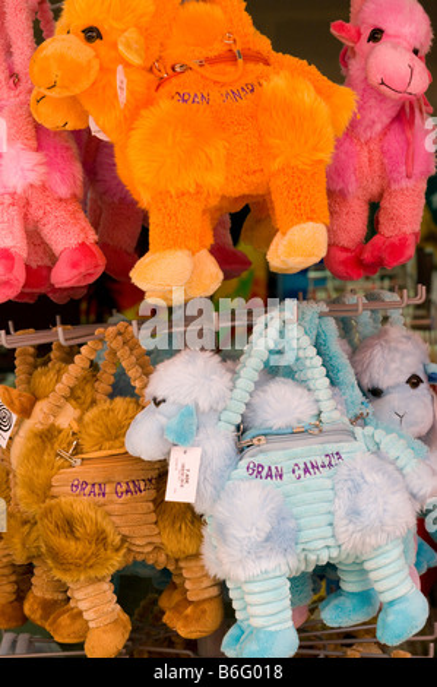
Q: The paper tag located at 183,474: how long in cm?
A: 4.6
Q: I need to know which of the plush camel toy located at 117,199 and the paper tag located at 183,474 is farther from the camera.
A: plush camel toy
